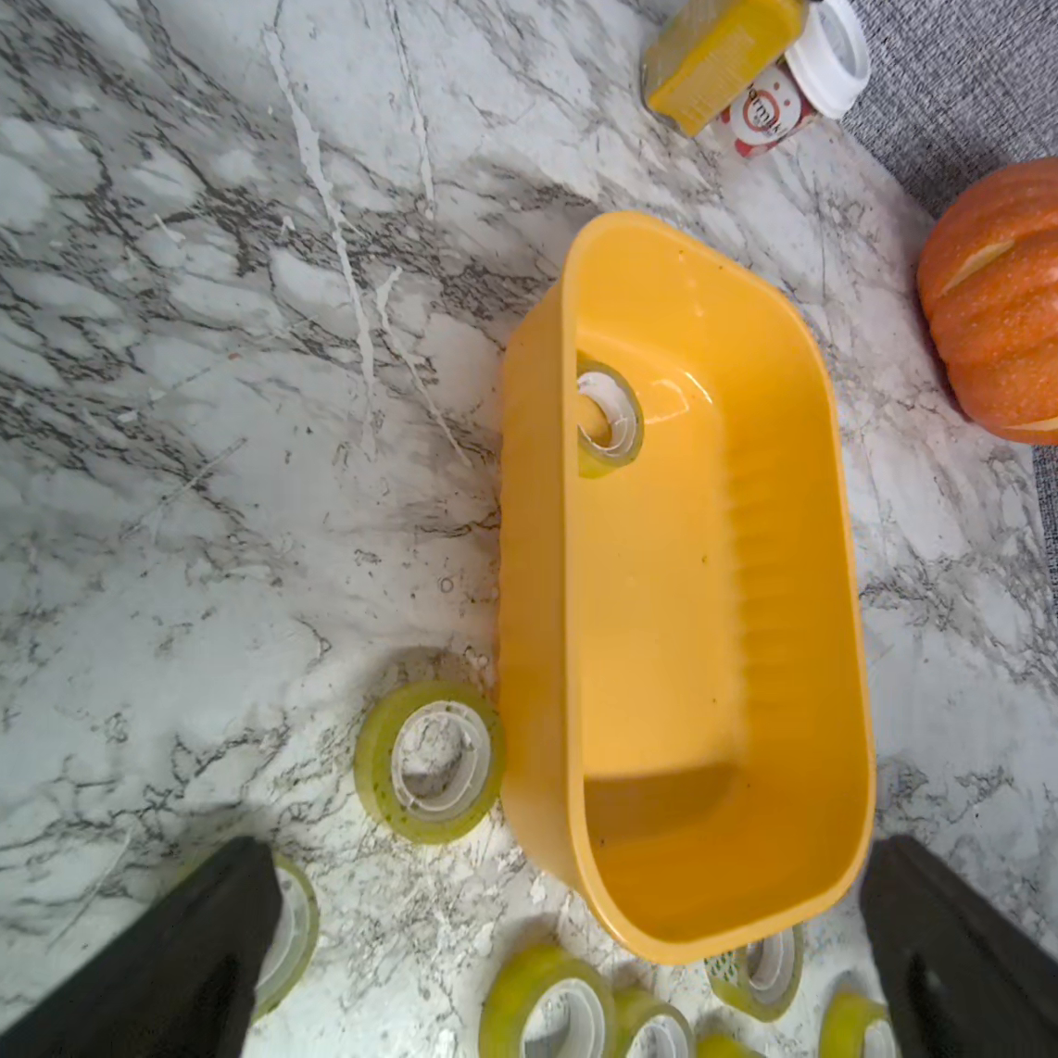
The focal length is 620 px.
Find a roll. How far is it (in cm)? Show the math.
Pixel: (432, 708)
Edges: (355, 762), (504, 762)
Span in the image = 504 - 355 = 149 px
Actual span ≈ 4.8 cm
Depth = focal length × actual span / span in the image = 620 × 4.8 / 149 = 20.0 cm
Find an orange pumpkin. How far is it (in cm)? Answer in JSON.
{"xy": [1055, 337], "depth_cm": 44.2}
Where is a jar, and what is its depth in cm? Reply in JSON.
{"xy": [814, 79], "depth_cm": 33.8}
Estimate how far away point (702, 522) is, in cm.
31.2
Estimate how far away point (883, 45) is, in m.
0.49
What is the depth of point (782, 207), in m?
0.43
